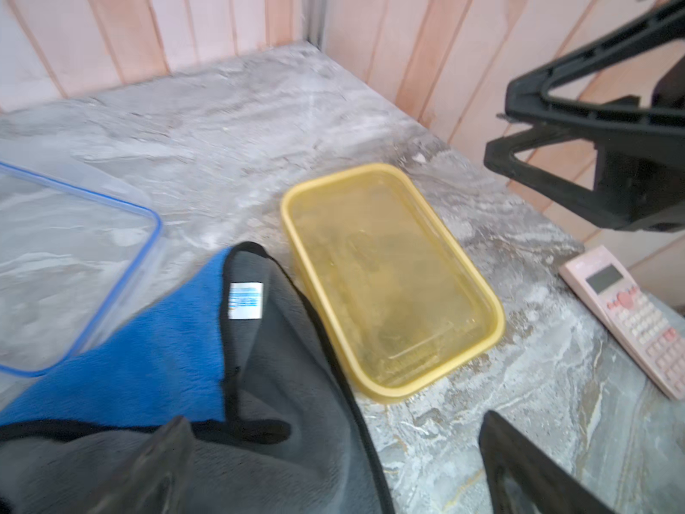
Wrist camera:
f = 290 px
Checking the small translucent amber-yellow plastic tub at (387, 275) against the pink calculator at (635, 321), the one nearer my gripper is the small translucent amber-yellow plastic tub.
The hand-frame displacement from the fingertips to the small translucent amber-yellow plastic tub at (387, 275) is 5.1 cm to the right, 5.5 cm down and 19.3 cm forward.
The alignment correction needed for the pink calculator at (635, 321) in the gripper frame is 31.9 cm to the right and 10.2 cm down.
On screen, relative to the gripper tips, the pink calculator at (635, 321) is higher.
